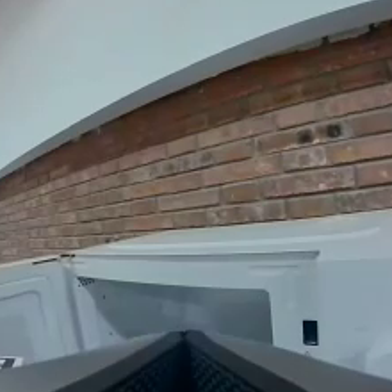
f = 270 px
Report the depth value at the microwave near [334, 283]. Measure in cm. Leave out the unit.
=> 15.7
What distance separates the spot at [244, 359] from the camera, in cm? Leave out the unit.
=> 8.4
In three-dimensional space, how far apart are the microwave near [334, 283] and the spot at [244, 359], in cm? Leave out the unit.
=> 10.2
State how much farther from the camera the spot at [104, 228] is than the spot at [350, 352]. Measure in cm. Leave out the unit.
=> 90.8
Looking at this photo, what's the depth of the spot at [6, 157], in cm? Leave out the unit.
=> 132.9
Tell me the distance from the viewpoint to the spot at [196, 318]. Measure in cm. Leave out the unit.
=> 53.6
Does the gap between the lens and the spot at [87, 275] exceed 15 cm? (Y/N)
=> Y
